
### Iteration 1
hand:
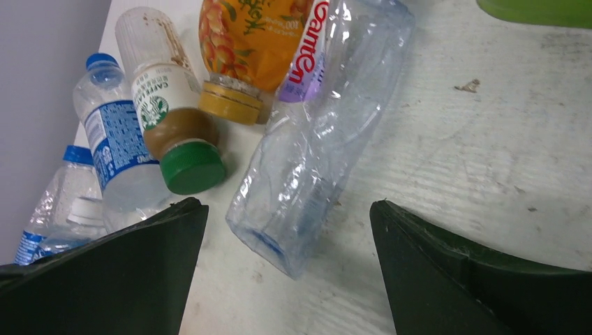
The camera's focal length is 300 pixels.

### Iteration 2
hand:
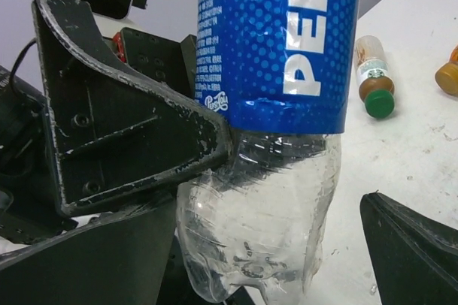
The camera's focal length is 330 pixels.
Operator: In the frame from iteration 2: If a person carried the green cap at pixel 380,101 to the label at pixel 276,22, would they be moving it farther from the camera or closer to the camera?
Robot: Closer
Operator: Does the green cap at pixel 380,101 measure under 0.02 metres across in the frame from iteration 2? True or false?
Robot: False
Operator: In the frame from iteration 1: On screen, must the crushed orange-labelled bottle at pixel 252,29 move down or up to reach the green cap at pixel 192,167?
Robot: Down
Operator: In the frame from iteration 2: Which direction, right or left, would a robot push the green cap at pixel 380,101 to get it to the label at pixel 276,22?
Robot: Left
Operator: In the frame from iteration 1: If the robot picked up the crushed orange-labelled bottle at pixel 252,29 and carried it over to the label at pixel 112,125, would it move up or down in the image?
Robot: Down
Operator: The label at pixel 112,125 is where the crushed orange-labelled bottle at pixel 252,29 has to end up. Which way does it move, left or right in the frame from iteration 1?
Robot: Left
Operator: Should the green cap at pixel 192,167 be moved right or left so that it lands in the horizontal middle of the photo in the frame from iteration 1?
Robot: Right
